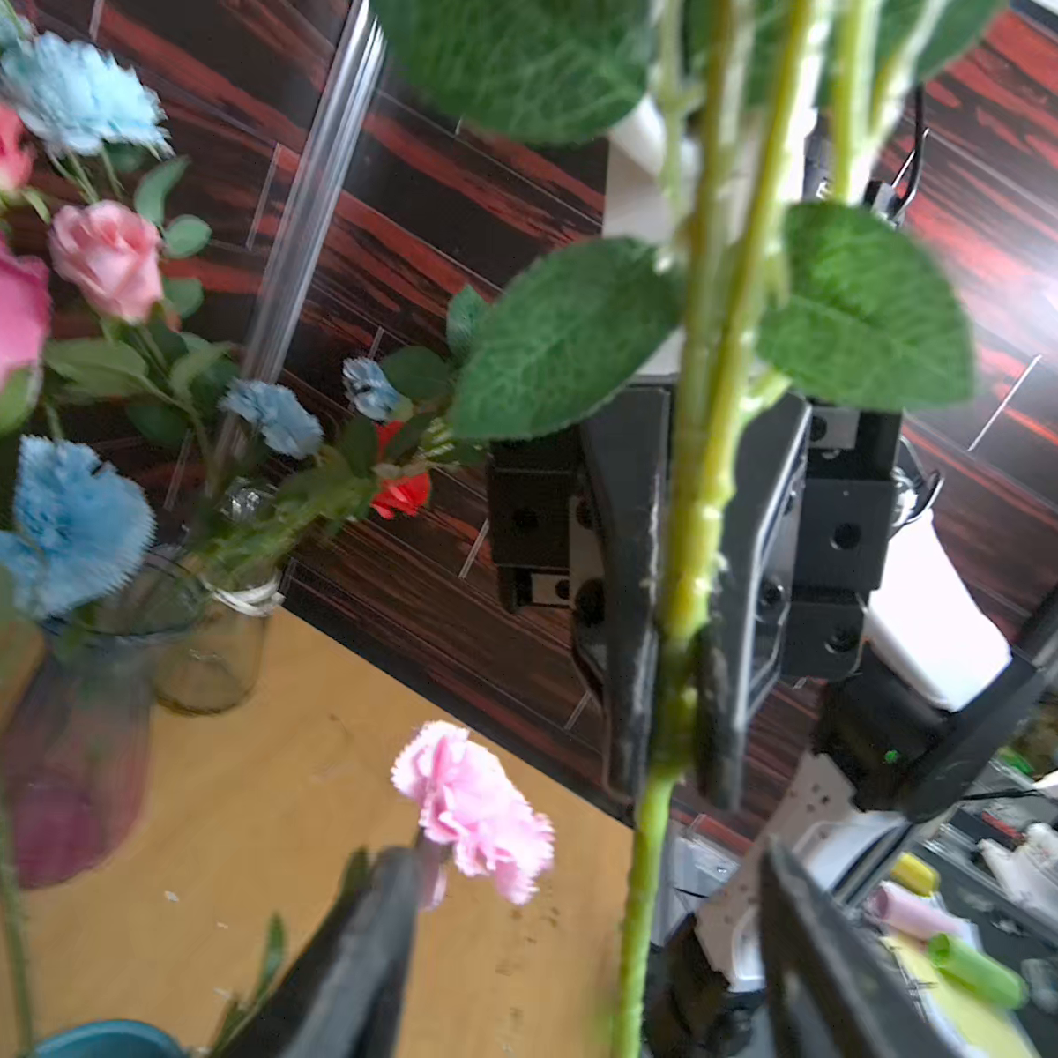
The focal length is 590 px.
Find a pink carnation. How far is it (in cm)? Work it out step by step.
Pixel: (478, 817)
Edges: (407, 746), (540, 872)
Span in pixels = sqrt((540 - 407)^2 + (872 - 746)^2) = 183 px
True span: about 6.3 cm
Depth = focal length * true span / span in pixels = 590 * 6.3 / 183 = 20.3 cm
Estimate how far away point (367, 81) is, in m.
0.675
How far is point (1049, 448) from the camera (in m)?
0.656
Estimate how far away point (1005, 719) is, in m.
0.369
